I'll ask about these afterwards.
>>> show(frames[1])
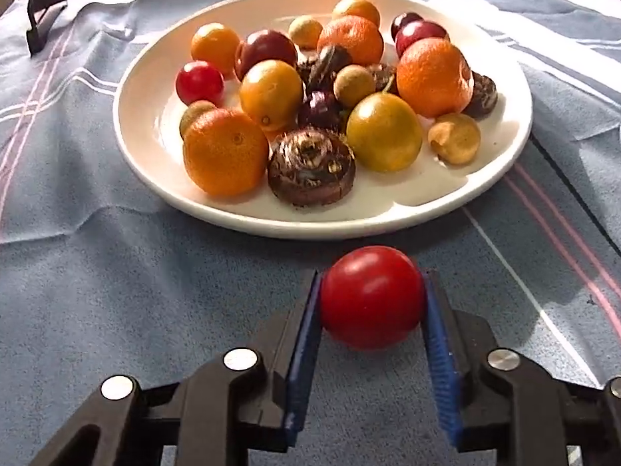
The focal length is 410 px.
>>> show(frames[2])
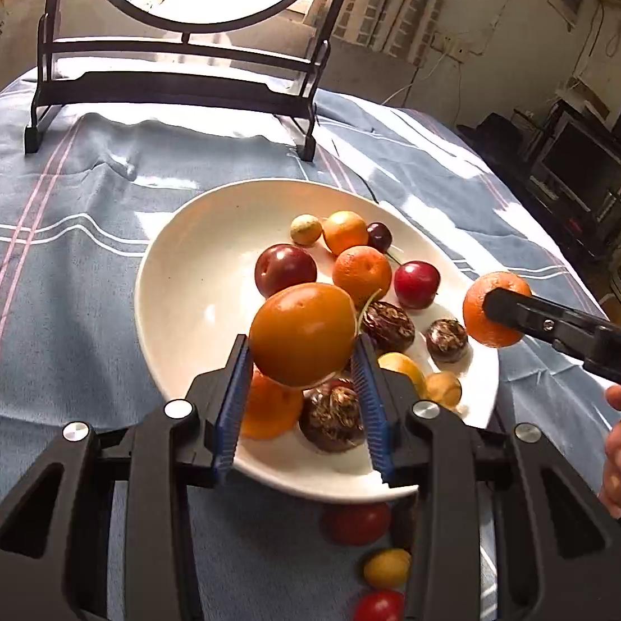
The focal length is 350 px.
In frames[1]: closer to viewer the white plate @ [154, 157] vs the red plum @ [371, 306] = red plum
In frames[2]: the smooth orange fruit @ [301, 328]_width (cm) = 3.7
